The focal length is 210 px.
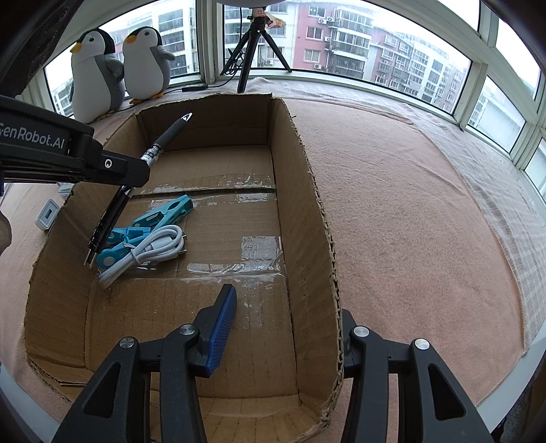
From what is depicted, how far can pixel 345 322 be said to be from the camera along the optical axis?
3.24 inches

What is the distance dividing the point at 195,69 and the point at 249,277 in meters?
0.613

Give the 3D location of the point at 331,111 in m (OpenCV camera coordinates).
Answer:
(0.106, -0.228, 0.326)

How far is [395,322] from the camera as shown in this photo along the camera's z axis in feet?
0.412

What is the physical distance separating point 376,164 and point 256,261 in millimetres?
198

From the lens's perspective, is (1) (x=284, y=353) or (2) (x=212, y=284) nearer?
(1) (x=284, y=353)

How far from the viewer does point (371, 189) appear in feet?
0.668

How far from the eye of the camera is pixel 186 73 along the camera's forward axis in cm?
43.4

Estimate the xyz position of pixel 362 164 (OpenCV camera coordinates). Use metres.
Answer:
(0.107, -0.086, 0.229)

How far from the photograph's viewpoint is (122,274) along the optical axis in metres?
0.128

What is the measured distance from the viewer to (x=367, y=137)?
10.80 inches

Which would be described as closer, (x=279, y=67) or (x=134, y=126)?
(x=134, y=126)

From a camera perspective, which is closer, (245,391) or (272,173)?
(245,391)

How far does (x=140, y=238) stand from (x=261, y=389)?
13.3 centimetres

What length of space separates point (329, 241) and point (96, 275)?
17.6 cm

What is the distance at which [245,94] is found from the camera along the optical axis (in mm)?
183

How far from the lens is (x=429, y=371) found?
5.1 cm

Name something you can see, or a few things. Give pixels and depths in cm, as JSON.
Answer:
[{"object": "open cardboard box", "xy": [306, 217], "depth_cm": 11.3}]
